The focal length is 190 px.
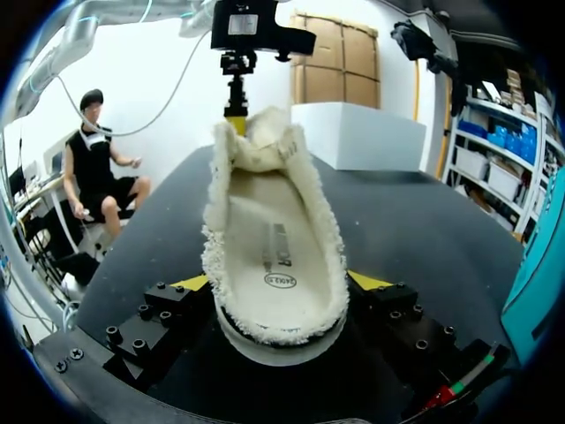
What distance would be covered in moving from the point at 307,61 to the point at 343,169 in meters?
1.268

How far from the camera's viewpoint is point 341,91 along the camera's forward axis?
4.095 ft

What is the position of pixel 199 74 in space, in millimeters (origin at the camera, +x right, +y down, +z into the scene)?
(-658, -1069, 1084)

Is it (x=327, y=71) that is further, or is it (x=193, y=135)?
(x=193, y=135)

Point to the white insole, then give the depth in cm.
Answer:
(275, 257), 10.9 cm

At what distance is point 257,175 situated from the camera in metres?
0.158

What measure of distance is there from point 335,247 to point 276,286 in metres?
0.037

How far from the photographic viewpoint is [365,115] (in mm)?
330

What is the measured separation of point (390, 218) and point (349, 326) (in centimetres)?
16.3

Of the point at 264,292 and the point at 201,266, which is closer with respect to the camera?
the point at 264,292

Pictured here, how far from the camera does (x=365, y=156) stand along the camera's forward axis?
0.379 meters

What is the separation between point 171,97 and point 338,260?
1667 mm

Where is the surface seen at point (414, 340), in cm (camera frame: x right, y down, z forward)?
(4.8, 4.8, 4.3)

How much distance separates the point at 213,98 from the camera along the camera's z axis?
3.984ft

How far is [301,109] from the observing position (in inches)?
21.00

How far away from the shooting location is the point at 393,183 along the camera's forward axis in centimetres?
32.8

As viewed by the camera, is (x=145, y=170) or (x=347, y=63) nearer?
(x=347, y=63)

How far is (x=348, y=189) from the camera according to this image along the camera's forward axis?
0.287 metres
